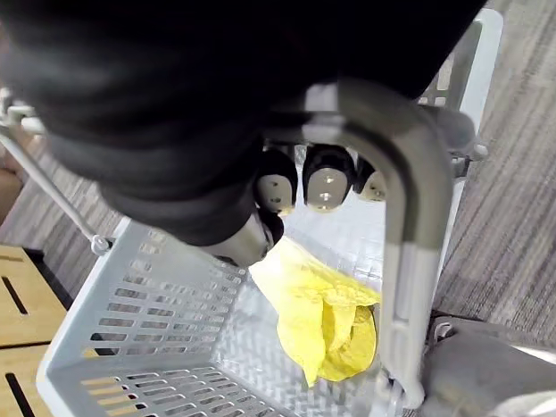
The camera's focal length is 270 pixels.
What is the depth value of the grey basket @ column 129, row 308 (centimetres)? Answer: 28 centimetres
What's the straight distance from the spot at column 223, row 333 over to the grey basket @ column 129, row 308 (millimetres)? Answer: 149 millimetres
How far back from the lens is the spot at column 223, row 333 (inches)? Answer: 15 inches
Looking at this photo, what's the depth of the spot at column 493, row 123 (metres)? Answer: 0.52 metres
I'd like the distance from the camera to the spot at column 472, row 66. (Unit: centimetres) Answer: 19 centimetres
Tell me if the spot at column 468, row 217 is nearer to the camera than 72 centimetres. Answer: yes
